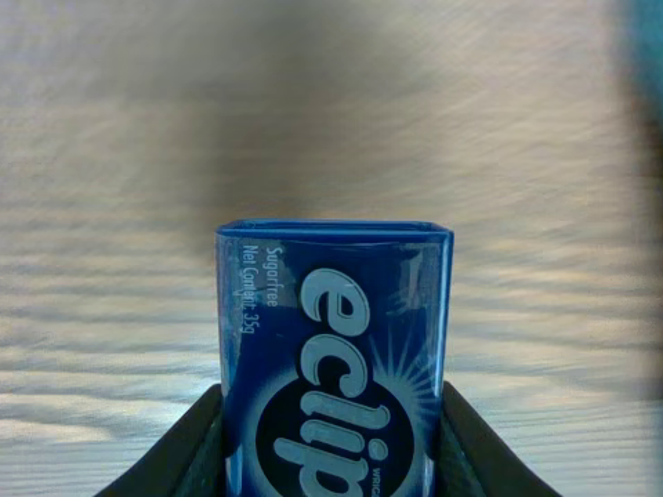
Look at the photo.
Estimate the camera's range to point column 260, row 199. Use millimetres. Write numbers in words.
One hundred ninety-three millimetres
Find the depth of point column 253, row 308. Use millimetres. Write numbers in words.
Seventy-two millimetres
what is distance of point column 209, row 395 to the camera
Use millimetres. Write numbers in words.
Eighty-five millimetres
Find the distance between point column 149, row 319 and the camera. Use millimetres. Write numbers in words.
One hundred eighty-nine millimetres
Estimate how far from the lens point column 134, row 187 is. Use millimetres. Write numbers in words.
One hundred ninety millimetres
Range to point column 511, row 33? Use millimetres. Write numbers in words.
Two hundred three millimetres
